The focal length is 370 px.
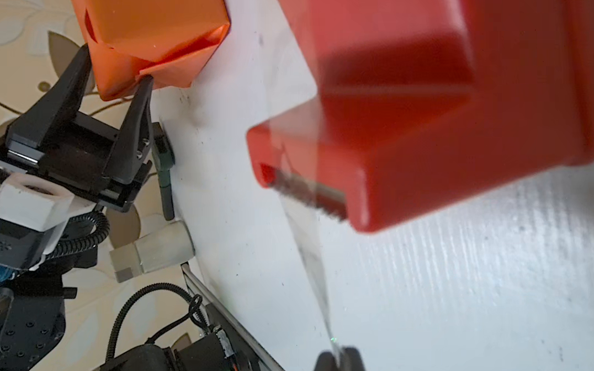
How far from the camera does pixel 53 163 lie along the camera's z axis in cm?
30.9

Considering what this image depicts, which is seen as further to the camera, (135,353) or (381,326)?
(135,353)

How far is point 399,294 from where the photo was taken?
17.0 cm

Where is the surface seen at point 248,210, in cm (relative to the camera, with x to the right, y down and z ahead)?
(-4.0, 1.9, 33.4)

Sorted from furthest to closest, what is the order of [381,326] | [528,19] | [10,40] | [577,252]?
1. [10,40]
2. [381,326]
3. [577,252]
4. [528,19]

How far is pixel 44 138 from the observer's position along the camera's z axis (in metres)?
0.297

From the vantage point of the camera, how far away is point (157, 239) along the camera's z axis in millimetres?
629

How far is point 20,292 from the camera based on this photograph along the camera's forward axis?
0.360 metres

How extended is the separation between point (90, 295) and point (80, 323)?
0.047m

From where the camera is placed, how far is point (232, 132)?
1.003ft

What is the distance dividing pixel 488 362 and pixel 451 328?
0.017m

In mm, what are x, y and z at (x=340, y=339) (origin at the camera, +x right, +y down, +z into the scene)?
(29, 91, 241)

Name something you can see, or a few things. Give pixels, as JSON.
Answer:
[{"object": "clear tape strip", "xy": [314, 266]}]

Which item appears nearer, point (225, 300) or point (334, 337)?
point (334, 337)

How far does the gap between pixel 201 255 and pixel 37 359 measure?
260mm

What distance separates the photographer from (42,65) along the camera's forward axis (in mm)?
694

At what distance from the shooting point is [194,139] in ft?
1.414

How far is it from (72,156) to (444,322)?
303 mm
